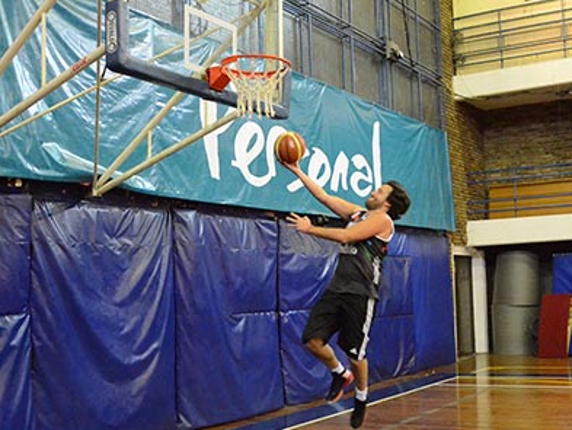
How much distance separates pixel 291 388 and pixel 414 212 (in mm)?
4182

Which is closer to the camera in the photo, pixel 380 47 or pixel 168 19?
pixel 168 19

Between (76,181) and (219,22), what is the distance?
1.67 m

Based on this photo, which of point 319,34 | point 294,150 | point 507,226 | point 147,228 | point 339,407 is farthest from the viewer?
point 507,226

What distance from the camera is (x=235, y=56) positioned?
213 inches

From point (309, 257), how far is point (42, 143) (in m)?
3.71

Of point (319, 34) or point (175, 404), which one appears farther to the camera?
point (319, 34)

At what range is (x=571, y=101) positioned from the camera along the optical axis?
550 inches

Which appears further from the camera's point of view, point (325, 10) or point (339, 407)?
point (325, 10)

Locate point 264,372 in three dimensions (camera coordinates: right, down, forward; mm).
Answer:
(-227, 1652, 7823)

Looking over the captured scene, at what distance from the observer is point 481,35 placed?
13697 mm

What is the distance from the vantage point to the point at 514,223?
506 inches

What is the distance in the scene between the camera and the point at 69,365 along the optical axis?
5858 mm

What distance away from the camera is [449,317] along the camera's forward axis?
1225cm

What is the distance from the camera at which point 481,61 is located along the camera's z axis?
13.8 meters

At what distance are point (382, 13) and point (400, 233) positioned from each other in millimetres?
3395

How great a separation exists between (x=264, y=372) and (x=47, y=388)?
266 cm

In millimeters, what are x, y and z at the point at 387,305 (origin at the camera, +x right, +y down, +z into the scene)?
(1449, 1283, 10495)

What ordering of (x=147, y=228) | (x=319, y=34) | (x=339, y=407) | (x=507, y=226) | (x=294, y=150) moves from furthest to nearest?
(x=507, y=226) > (x=319, y=34) > (x=339, y=407) > (x=147, y=228) > (x=294, y=150)

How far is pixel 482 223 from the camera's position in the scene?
1323 centimetres

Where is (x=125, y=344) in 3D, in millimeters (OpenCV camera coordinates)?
(-1334, 1088, 6351)

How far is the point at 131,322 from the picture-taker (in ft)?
21.1

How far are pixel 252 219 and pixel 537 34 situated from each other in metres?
7.93
